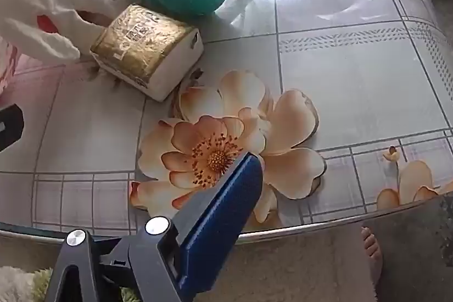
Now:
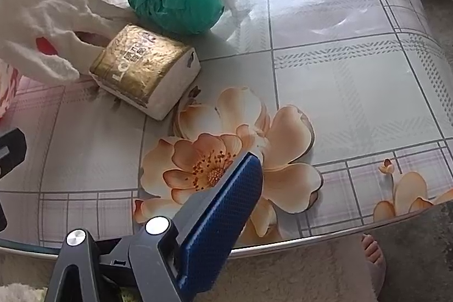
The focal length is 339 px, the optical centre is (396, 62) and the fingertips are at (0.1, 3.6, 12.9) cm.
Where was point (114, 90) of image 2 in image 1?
[115, 70]
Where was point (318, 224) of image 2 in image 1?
[320, 211]
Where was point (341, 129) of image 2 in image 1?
[346, 114]
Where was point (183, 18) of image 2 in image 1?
out of view
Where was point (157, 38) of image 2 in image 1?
[161, 18]
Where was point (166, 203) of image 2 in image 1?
[164, 187]
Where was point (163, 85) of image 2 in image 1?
[165, 65]
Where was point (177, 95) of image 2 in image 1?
[178, 77]
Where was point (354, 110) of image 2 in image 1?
[359, 95]
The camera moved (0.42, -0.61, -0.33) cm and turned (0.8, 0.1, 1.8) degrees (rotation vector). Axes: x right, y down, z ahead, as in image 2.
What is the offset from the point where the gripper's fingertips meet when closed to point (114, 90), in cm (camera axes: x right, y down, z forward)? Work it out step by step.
Match in image 1: (115, 70)
Lens distortion: too large to triangulate
Estimated depth ≈ 17.6 cm
Right of the camera ≈ -19.8 cm
Down from the camera ≈ 2.0 cm
From the fingertips = (right, down, depth) - fingertips = (-19.8, 2.0, 17.6) - (0.1, 3.6, 12.9) = (-19.9, -1.6, 4.7) cm
If I closed now, would that point be between the fingertips? no
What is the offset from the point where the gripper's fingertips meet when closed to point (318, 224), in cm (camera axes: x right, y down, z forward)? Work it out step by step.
Match in image 1: (320, 211)
Lens distortion: too large to triangulate
Estimated depth ≈ 16.8 cm
Right of the camera ≈ -4.3 cm
Down from the camera ≈ 8.9 cm
From the fingertips = (right, down, depth) - fingertips = (-4.3, 8.9, 16.8) - (0.1, 3.6, 12.9) = (-4.4, 5.3, 3.9) cm
If I closed now, would that point be between the fingertips? no
